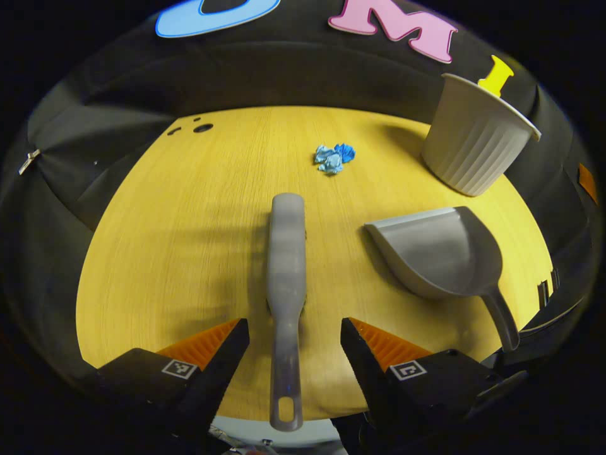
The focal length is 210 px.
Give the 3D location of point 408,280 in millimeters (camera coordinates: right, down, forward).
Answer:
(123, 68, 204)

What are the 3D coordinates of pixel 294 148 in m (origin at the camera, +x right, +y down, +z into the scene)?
(-0.015, -0.169, 0.356)

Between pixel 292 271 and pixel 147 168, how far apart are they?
1.291ft

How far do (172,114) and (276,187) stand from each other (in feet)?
1.533

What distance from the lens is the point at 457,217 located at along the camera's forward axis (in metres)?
0.286

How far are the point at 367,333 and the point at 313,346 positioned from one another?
0.308 feet

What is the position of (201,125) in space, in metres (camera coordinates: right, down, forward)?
(-0.257, -0.299, 0.408)

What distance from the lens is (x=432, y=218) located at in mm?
279

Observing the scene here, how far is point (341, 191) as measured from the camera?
30.1cm

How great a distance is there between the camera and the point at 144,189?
0.279 metres

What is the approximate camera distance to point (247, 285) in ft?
0.684

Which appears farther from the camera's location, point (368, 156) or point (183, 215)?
point (368, 156)

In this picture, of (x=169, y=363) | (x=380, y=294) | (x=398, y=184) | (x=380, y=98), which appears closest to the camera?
(x=169, y=363)

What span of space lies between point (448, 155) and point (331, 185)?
0.261 metres

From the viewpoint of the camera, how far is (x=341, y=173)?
12.81 inches

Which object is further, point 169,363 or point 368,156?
point 368,156

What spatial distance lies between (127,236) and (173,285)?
0.441 feet

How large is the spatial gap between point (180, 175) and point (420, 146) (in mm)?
548

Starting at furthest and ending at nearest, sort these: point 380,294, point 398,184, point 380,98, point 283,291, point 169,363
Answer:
point 380,98 → point 398,184 → point 380,294 → point 283,291 → point 169,363

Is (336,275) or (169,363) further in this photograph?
(336,275)

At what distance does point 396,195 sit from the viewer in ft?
1.013

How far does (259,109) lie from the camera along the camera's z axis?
0.461 metres

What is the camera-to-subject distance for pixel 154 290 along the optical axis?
188 millimetres
